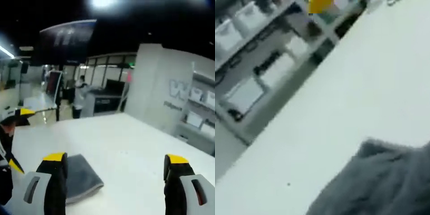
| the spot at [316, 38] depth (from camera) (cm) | 295 |
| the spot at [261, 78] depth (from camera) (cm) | 254 |
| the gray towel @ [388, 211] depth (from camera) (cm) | 23 |
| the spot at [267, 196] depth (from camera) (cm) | 58 |
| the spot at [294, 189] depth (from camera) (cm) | 52 |
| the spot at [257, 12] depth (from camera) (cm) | 227 |
